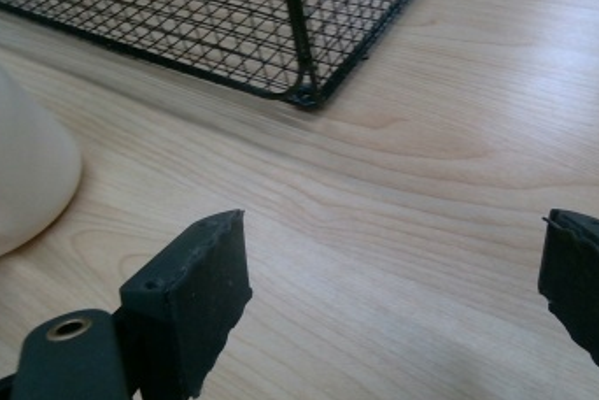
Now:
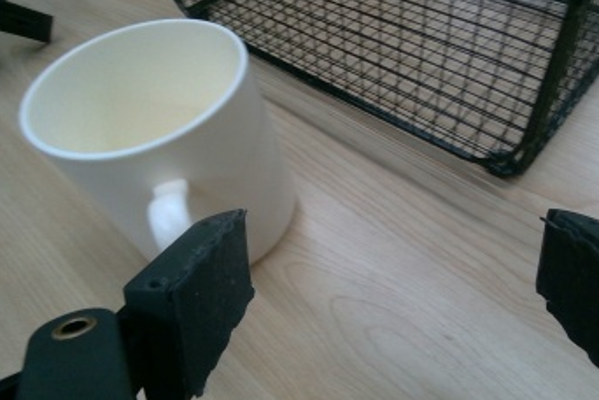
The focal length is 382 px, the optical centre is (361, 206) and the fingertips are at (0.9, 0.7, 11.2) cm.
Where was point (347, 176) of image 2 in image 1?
[149, 135]
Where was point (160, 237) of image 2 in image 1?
out of view
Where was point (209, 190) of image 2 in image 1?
out of view
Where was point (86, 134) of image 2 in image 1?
out of view
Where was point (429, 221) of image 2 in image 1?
[233, 165]
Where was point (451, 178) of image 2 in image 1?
[257, 120]
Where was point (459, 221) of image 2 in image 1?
[263, 160]
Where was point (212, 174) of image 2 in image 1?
out of view
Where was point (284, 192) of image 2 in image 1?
[66, 163]
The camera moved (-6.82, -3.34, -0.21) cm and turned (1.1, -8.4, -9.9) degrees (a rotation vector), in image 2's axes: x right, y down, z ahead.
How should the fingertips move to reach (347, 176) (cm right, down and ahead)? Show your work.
Match in image 1: (149, 135)
Lens distortion: small
With the camera's turn undone = (149, 135) rotated by (-1.1, 8.4, 9.9) degrees = (231, 118)
Disparity in x = 231 - 347 = -116 px
Pixels from centre = 231 - 361 = -130 px
Depth = (focal length * move right - pixels from centre * move ahead) / disparity = (382 * (-6.82) - (-130) * (-0.21)) / (-116) = (-2605.24 - 27.3) / (-116) = -2632.54 / (-116) = 22.7 cm
Right of the camera = (x - centre x) * depth / focal length = (347 - 361) * 22.7 / 382 = -0.8 cm
Down from the camera = (y - centre y) * depth / focal length = (176 - 206) * 22.7 / 382 = -1.8 cm
Offset = (right, down, depth) - fingertips = (-0.8, -1.8, 22.7) - (0.9, 0.7, 11.2) = (-1.7, -2.5, 11.5) cm
Between the fingers? no
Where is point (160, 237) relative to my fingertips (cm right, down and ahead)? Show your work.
Match in image 1: out of view, so can't triangulate
Depth ~ 11.8 cm
Right of the camera = (x - centre x) * depth / focal length = (160 - 361) * 11.8 / 382 = -6.2 cm
Down from the camera = (y - centre y) * depth / focal length = (237 - 206) * 11.8 / 382 = 1.0 cm
Offset = (right, down, depth) - fingertips = (-6.2, 1.0, 11.8) - (0.9, 0.7, 11.2) = (-7.1, 0.3, 0.6) cm
Between the fingers? no
